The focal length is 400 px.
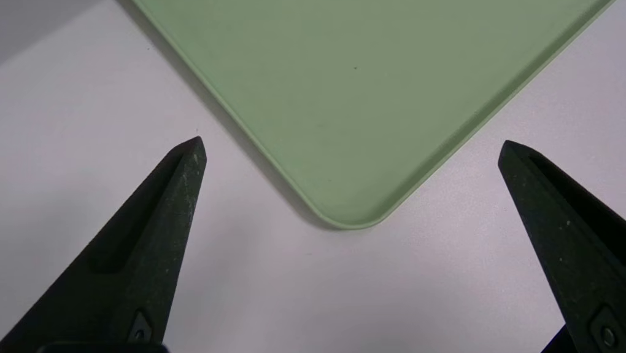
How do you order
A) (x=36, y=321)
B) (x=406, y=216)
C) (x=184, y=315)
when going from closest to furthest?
(x=36, y=321) → (x=184, y=315) → (x=406, y=216)

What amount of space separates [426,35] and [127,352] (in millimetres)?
278

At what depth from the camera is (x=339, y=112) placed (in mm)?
265

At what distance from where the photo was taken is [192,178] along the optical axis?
11.4cm

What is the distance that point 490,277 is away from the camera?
0.266 m

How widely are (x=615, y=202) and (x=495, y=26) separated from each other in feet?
0.519

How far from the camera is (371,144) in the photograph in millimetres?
265

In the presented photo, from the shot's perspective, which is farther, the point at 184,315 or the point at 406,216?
the point at 406,216

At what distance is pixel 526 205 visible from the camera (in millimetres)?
107

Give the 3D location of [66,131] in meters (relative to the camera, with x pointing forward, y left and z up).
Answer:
(0.242, 0.150, 0.028)

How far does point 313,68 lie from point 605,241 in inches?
8.37

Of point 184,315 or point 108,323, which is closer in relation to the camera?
point 108,323

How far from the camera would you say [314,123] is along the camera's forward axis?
0.262m

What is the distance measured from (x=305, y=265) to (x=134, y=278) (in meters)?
0.181

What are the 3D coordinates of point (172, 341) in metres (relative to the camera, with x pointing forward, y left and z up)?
(0.234, 0.082, -0.096)

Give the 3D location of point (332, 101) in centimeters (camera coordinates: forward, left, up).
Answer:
(26.6, -1.4, 5.1)

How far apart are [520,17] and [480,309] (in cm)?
21.8

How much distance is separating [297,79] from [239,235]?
109mm

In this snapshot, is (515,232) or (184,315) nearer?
(184,315)

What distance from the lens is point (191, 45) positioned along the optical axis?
25.8cm

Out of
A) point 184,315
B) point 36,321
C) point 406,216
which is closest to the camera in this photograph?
point 36,321

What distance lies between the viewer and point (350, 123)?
0.265 m

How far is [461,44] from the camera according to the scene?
285mm
